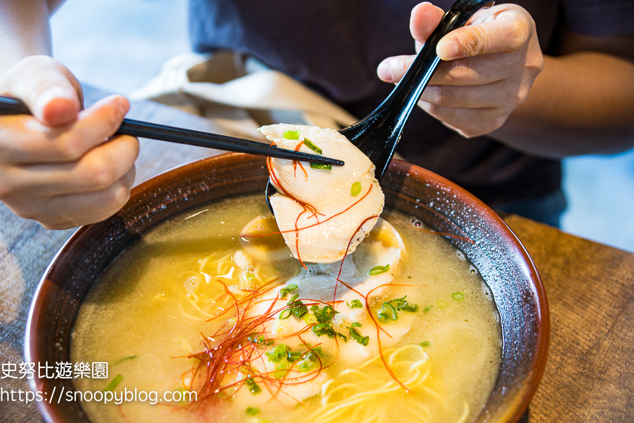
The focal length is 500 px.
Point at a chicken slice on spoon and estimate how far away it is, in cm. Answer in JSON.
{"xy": [322, 195], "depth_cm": 24.3}
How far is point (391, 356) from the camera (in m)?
0.229
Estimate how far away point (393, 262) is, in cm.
25.5
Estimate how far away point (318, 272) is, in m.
0.262
